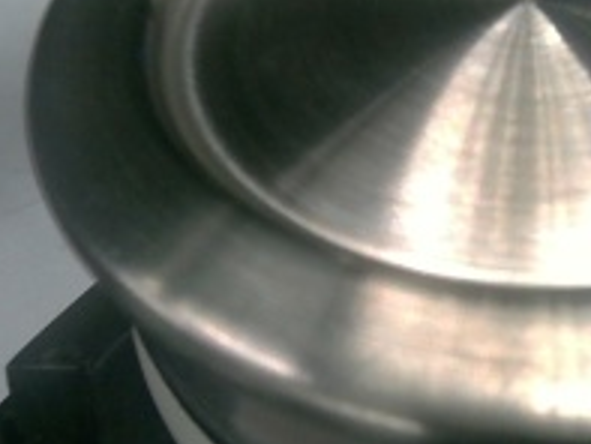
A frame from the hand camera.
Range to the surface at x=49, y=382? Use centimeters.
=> 7.9 cm
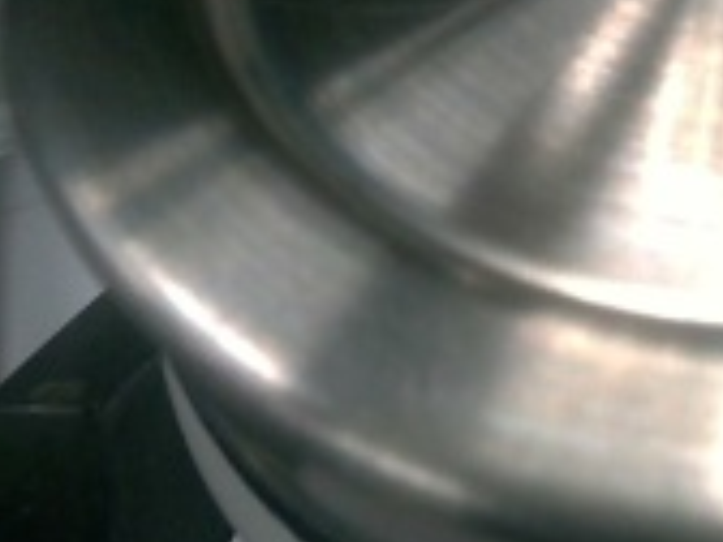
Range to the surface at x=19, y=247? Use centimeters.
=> 25.0 cm
